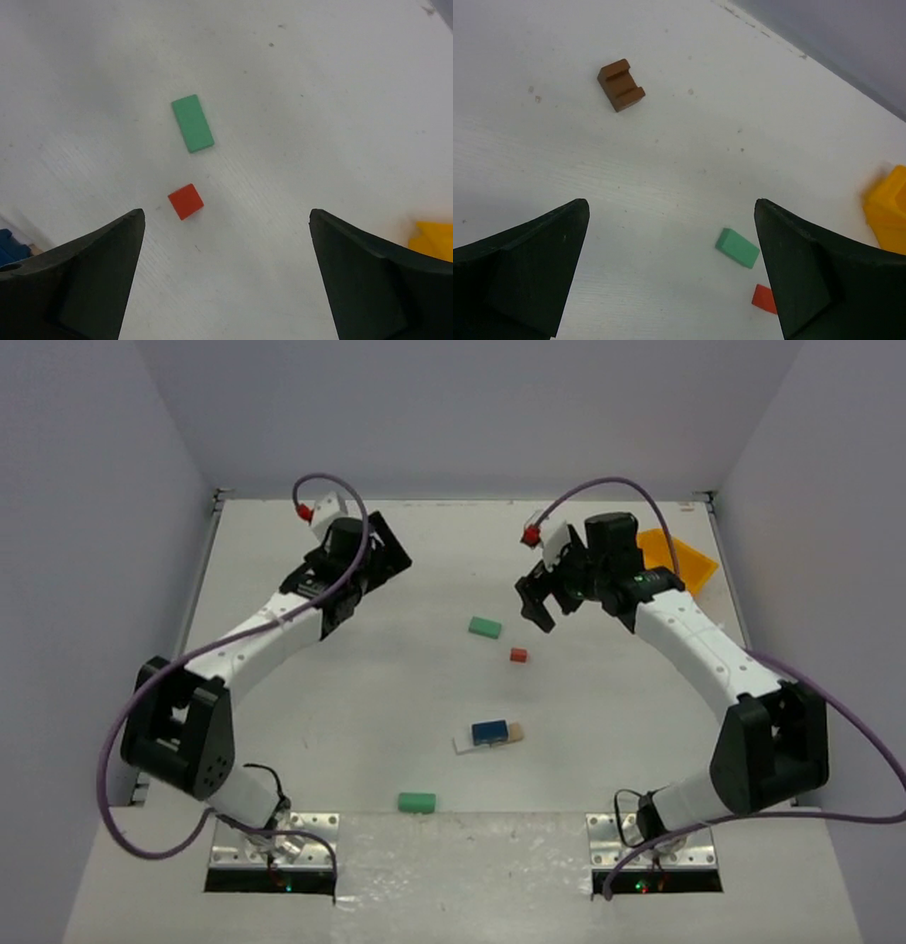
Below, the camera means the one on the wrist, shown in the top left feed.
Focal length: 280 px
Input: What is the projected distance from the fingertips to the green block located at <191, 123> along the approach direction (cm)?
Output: About 15.2 cm
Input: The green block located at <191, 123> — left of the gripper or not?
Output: Yes
